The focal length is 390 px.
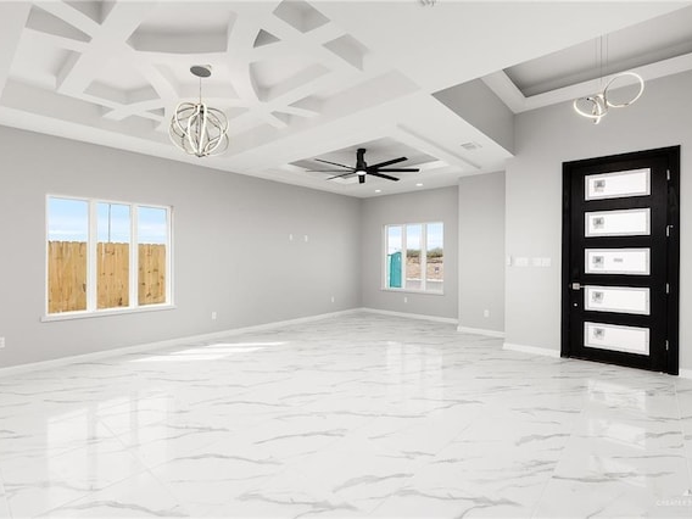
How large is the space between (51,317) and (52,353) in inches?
17.9

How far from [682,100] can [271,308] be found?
669 cm

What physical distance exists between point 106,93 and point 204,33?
1.67 metres

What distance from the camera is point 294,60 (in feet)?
12.0

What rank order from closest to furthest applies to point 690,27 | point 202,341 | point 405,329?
point 690,27
point 202,341
point 405,329

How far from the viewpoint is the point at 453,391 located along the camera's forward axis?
401 centimetres

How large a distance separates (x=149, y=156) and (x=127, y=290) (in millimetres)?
2014

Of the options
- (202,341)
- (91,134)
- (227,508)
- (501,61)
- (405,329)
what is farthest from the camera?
(405,329)

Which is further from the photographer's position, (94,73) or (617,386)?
(617,386)

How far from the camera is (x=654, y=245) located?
15.4 ft

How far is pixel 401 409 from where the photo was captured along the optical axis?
3.52 metres

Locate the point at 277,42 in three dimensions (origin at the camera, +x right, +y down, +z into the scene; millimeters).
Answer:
(-547, -1722, 3086)

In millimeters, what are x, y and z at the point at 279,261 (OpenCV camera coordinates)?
(-1336, 35, 7812)

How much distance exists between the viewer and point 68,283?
199 inches

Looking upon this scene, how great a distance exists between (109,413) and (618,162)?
622 centimetres

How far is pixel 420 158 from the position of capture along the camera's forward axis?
23.4 ft

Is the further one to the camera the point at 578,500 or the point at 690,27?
the point at 690,27

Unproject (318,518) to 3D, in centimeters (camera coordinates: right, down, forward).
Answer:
(-15, 135, 205)

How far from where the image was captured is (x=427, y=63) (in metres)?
3.20

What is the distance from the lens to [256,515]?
6.74 feet

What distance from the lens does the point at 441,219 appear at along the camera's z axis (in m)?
8.54

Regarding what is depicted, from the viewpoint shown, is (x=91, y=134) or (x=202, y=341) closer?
(x=91, y=134)

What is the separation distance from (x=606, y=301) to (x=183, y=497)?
519 cm
